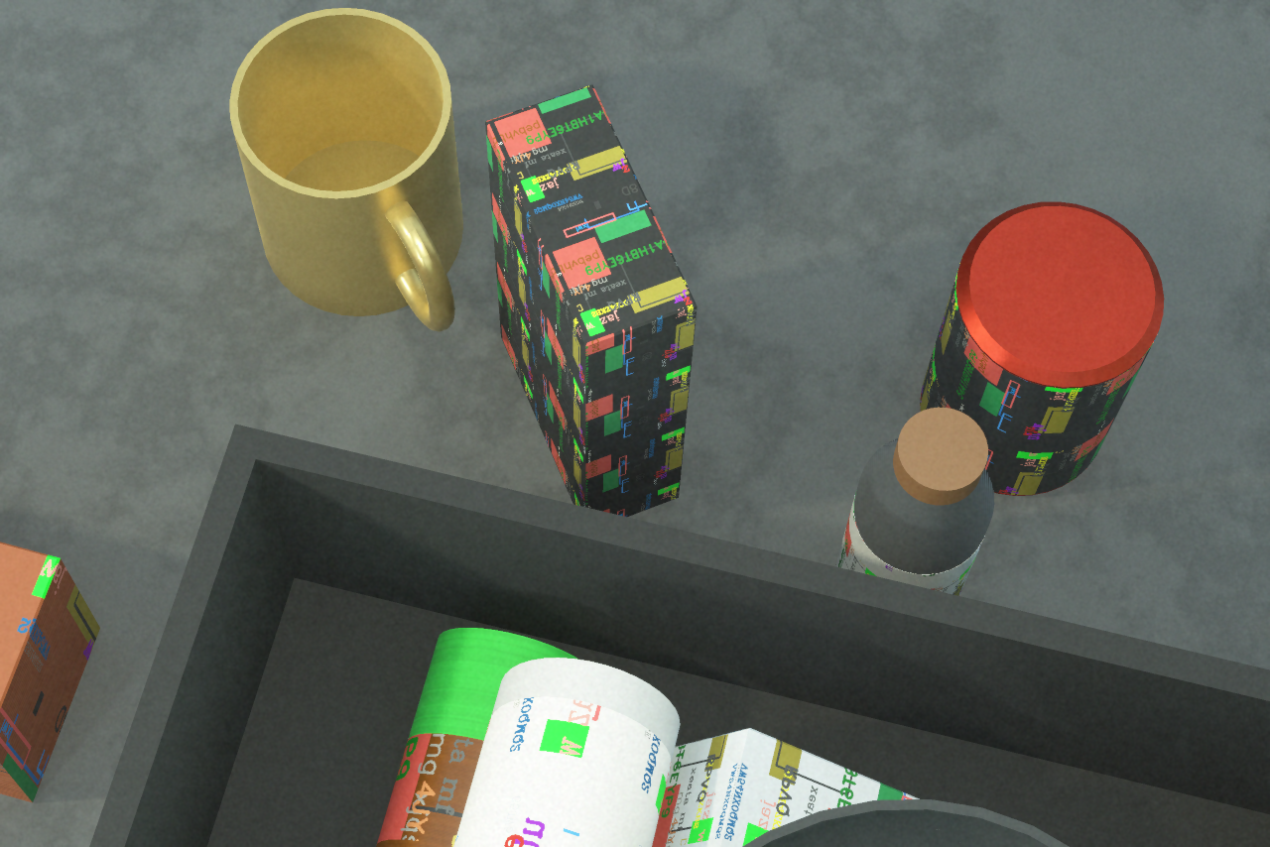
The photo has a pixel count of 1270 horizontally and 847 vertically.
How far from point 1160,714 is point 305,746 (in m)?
0.310

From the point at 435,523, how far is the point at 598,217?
0.120 meters

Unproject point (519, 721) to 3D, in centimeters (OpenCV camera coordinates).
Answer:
(-3.8, 9.7, 78.2)

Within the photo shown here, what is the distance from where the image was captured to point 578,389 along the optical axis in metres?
0.819

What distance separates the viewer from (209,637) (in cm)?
80.3

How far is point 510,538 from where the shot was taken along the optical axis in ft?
2.682

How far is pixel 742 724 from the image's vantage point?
0.896 metres

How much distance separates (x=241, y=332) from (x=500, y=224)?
6.09 inches

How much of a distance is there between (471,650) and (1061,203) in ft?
0.871

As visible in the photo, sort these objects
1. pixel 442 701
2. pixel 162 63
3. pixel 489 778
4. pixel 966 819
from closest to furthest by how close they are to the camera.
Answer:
pixel 966 819 → pixel 489 778 → pixel 442 701 → pixel 162 63

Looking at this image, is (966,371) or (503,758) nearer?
(503,758)

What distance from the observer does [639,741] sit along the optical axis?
78.2 centimetres

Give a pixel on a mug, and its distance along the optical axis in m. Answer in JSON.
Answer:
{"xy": [352, 134], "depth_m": 0.987}

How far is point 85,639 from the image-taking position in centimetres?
89.4

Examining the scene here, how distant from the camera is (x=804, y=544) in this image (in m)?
0.929

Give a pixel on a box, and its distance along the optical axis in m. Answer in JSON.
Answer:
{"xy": [590, 303], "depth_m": 0.780}

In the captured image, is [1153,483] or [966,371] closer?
[966,371]

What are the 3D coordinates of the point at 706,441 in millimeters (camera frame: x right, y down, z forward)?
(28, 7, 945)

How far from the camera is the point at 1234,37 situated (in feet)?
3.363
